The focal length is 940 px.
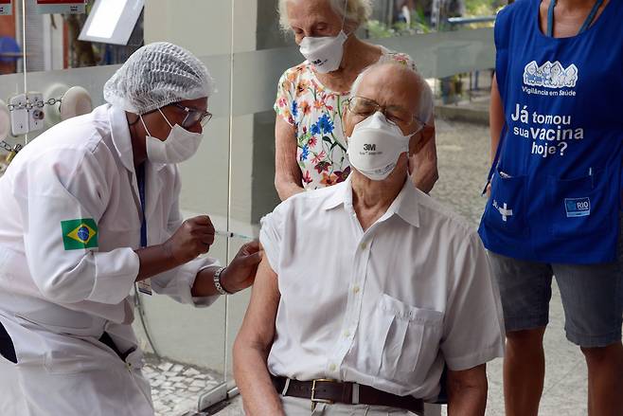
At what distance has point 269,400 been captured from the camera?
6.75ft

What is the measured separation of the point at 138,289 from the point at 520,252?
113cm

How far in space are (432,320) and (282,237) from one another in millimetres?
377

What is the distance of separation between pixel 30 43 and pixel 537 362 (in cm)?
179

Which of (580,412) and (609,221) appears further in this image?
(580,412)

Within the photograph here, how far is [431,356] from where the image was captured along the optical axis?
6.84 ft

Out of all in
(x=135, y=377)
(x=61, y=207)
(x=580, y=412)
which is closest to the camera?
(x=61, y=207)

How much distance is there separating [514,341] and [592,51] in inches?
36.9

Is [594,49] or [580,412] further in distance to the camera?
[580,412]

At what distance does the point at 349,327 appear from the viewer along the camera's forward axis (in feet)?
6.73

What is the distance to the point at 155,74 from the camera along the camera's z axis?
2244 mm

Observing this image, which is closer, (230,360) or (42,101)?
(42,101)

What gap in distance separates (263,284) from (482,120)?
518 cm

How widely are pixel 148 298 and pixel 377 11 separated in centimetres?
164

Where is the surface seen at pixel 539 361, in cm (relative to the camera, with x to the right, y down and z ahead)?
(72, 48, 297)

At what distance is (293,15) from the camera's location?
2.91 meters

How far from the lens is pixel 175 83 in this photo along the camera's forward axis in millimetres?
2258

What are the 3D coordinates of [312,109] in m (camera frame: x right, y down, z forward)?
(0.00, -0.31, 2.96)

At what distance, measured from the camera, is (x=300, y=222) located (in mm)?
2123

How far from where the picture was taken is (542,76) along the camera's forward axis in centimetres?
267

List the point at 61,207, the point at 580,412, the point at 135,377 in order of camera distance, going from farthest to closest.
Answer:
the point at 580,412
the point at 135,377
the point at 61,207

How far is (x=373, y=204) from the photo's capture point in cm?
213

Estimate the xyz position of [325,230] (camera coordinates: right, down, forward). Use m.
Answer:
(0.03, 0.05, 2.10)
